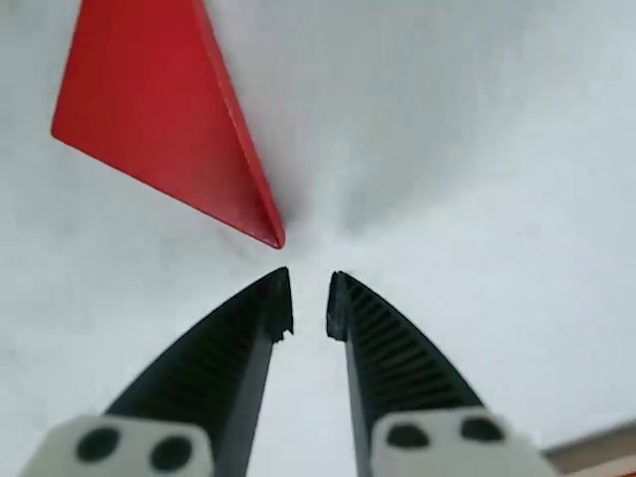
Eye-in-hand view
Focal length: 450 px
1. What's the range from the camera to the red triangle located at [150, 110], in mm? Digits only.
125
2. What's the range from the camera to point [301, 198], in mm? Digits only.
145
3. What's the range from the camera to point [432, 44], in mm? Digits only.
124
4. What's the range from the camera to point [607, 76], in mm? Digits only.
125
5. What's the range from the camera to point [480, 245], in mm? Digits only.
149
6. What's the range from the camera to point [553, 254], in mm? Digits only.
149
